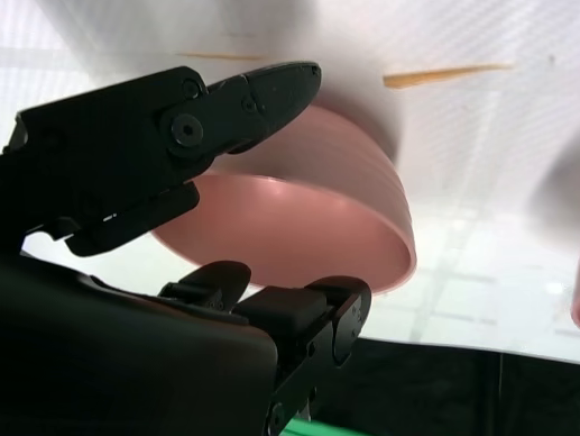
[request] Estimate the camera's range to the point at (x=254, y=43).
[reply] about 18.7 centimetres
[request] Estimate the distance that separates the point at (x=88, y=191) and the point at (x=463, y=203).
[reply] about 22.4 centimetres
[request] What's the camera depth reading for the point at (x=126, y=121)?
[reply] about 8.5 centimetres
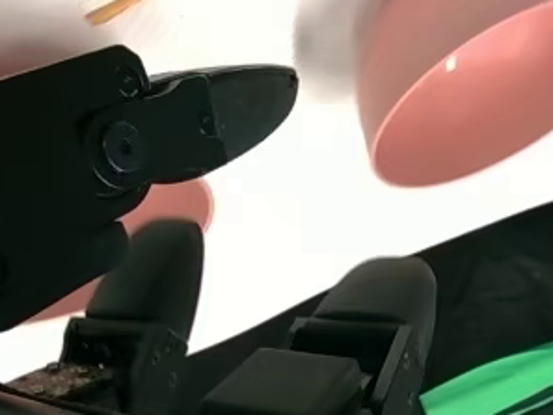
[request] Estimate the camera's range to the point at (x=43, y=341).
[reply] about 49.3 centimetres
[request] Estimate the distance that separates the point at (x=501, y=187) and the point at (x=10, y=190).
[reply] about 54.0 centimetres
[request] What's the camera depth reading for the point at (x=300, y=99)?
[reply] about 37.0 centimetres
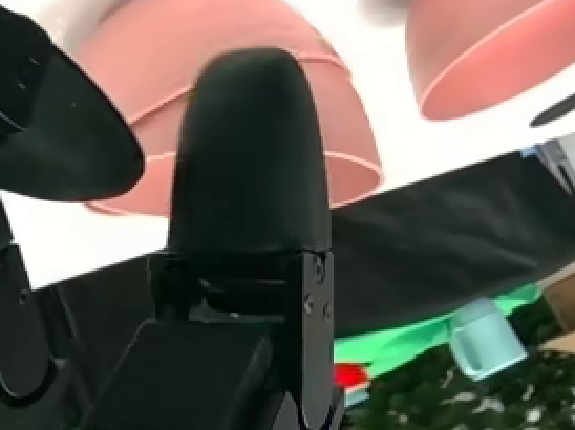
[request] Estimate the camera's range to the point at (x=389, y=424).
[reply] about 384.9 centimetres
[request] Estimate the distance that separates the point at (x=542, y=108) and the point at (x=414, y=384).
[reply] about 323.3 centimetres
[request] What's the camera depth reading for the point at (x=271, y=15)?
[reply] about 33.3 centimetres
